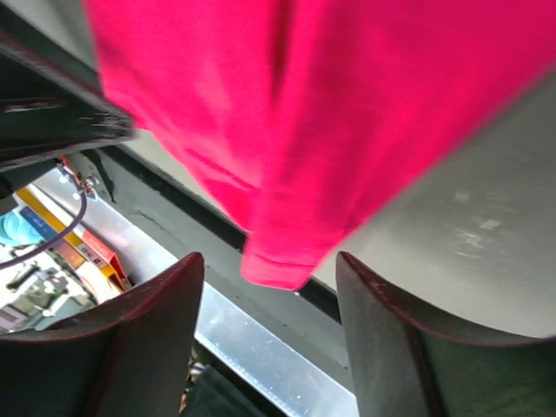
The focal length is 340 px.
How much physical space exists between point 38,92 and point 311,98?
121 millimetres

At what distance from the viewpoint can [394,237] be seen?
6.10 inches

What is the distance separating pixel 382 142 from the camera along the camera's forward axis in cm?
11.9

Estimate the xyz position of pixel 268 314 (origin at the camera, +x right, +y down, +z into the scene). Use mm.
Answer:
(-9, 98, 326)

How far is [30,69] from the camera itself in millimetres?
142

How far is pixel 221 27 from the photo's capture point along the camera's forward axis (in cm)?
12.5

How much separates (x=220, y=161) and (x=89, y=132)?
6.5 cm

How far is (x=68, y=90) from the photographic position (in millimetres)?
153

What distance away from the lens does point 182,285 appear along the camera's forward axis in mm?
108

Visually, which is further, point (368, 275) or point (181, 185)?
point (181, 185)

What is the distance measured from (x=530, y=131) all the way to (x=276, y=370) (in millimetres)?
465

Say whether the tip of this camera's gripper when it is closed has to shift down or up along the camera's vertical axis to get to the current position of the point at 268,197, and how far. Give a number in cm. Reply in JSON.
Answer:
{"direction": "up", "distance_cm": 2.6}

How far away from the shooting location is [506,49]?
8.2cm

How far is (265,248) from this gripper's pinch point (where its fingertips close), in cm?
2.2

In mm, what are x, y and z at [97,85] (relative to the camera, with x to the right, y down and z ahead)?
(-113, -79, 211)

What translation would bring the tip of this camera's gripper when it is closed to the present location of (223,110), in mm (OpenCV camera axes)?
(-21, -65, 3)

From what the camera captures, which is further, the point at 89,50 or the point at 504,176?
the point at 89,50

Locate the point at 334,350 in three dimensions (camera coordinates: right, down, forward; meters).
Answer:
(0.048, 0.118, 0.288)

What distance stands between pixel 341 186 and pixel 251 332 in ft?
1.071

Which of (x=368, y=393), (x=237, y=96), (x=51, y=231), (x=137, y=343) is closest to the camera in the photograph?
(x=137, y=343)

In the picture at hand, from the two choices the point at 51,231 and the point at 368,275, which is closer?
the point at 368,275

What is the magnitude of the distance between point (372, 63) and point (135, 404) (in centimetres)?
10.8

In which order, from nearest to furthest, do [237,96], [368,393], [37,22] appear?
[368,393] → [237,96] → [37,22]

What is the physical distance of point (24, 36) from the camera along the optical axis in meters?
0.182

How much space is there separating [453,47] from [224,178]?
124mm

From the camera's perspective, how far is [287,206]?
150 mm

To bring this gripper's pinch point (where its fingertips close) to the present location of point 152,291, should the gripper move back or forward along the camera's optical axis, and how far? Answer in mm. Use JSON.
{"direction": "back", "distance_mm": 53}
